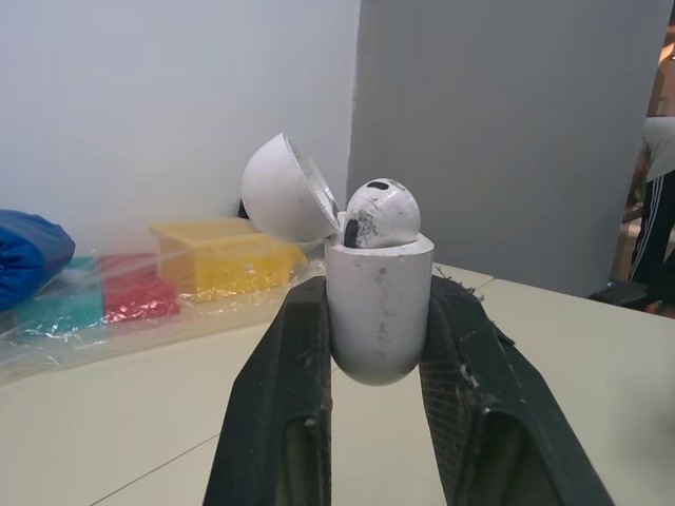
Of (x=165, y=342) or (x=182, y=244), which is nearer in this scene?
(x=165, y=342)

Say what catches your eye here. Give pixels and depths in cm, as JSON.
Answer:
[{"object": "case", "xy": [379, 306], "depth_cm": 7.3}]

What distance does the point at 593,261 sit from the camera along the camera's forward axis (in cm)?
81.7

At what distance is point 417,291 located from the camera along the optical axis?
0.246 ft

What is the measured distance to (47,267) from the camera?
1.277 feet

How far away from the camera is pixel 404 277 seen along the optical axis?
73 millimetres

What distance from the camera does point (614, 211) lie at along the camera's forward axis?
0.799 m

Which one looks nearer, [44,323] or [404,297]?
[404,297]

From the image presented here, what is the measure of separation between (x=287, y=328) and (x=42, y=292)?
0.434m

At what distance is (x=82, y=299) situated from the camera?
39.0 cm

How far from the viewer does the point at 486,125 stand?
2.657ft

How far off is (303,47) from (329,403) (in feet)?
2.787

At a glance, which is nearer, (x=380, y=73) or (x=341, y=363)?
(x=341, y=363)

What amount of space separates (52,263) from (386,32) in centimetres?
78.8

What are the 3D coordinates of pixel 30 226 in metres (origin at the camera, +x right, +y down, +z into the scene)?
(-0.327, -0.031, 0.424)

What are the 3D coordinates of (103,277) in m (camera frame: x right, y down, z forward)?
(-0.258, 0.025, 0.443)

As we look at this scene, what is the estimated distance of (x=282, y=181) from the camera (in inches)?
2.91

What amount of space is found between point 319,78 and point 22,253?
2.106 feet
